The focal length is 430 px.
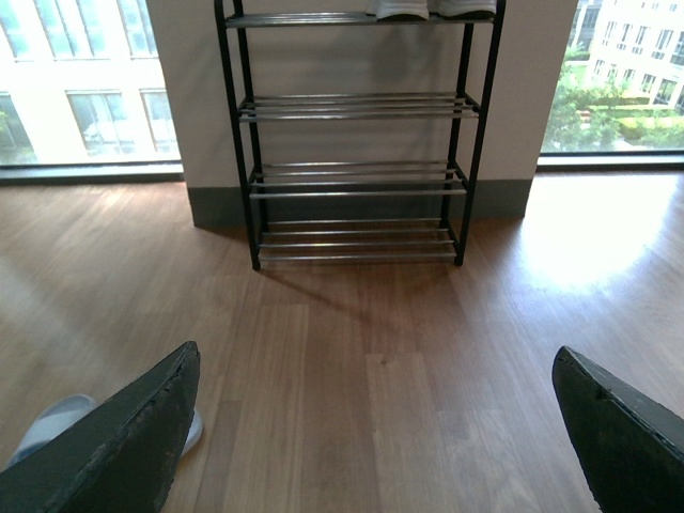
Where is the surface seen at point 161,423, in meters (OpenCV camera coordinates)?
(-0.034, 0.031, 0.080)

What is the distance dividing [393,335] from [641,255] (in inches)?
28.83

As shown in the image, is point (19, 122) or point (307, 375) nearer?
point (307, 375)

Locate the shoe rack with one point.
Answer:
(358,105)

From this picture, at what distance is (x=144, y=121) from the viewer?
139.2 cm

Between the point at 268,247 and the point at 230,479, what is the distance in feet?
1.94

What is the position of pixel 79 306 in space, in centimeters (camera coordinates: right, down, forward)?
(-55.6, 9.5, 89.4)

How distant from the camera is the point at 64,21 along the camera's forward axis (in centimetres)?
123.8

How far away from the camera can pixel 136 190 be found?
1404 mm

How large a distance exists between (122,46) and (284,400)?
118.8 centimetres

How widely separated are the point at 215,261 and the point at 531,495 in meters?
0.81

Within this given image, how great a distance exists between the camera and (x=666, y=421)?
7.3cm

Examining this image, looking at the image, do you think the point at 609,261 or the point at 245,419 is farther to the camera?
the point at 609,261

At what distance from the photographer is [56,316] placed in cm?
86.4

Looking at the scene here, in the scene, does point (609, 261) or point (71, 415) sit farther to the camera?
point (609, 261)

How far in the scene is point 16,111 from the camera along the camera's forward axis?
137.8 cm

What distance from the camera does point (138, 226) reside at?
1195mm

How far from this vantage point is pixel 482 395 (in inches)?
27.73
